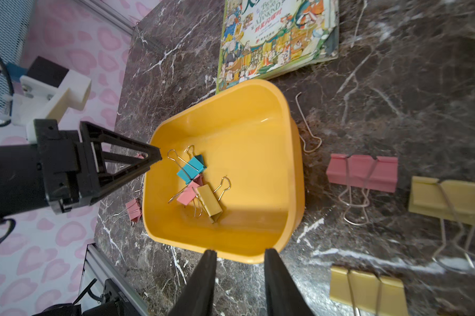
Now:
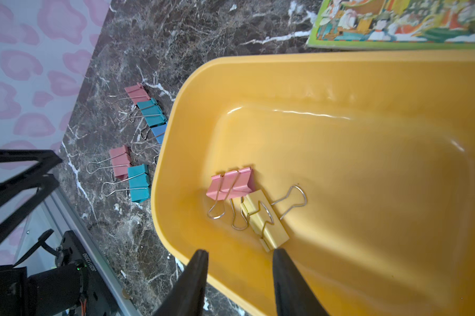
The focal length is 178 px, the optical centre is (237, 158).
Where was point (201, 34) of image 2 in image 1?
[167, 110]
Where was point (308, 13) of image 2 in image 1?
[213, 78]
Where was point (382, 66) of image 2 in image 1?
[218, 100]
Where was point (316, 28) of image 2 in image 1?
[218, 85]
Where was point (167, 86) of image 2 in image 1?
hidden
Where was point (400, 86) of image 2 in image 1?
[235, 104]
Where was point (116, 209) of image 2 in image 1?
[136, 246]
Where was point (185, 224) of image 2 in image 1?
[167, 225]
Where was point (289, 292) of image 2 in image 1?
on the gripper
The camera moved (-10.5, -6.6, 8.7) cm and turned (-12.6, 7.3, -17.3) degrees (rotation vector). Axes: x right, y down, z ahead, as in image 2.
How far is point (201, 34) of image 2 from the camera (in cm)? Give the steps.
Match in image 1: (167, 110)
Lens distortion: small, but non-square pixels can throw off triangulation
Depth: about 26.3 cm
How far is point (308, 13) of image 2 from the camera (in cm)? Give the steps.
Match in image 1: (213, 78)
Lens distortion: small, but non-square pixels can throw off triangulation
Depth: about 19.2 cm
